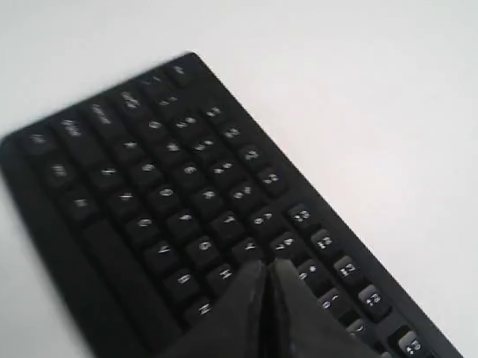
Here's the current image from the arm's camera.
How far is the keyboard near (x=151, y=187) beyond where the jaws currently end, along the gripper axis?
About 4.9 inches, forward only.

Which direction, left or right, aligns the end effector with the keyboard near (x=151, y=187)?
My answer: left.

